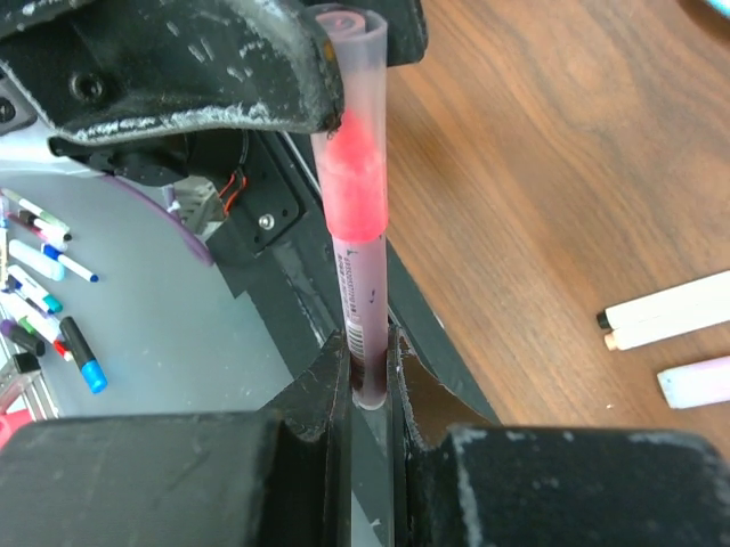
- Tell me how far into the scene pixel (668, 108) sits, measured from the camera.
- 257mm
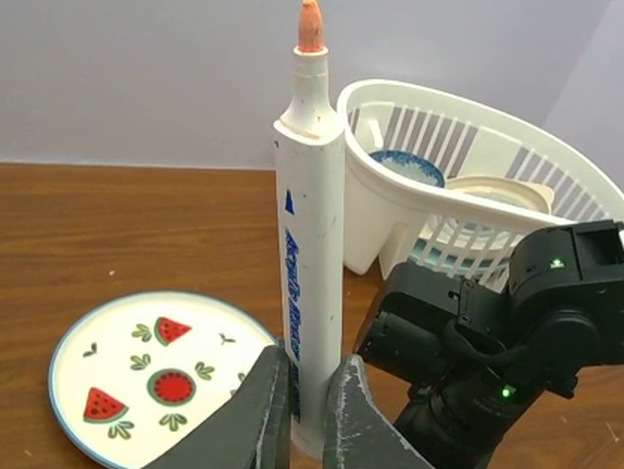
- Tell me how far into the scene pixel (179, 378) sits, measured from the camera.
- 517mm
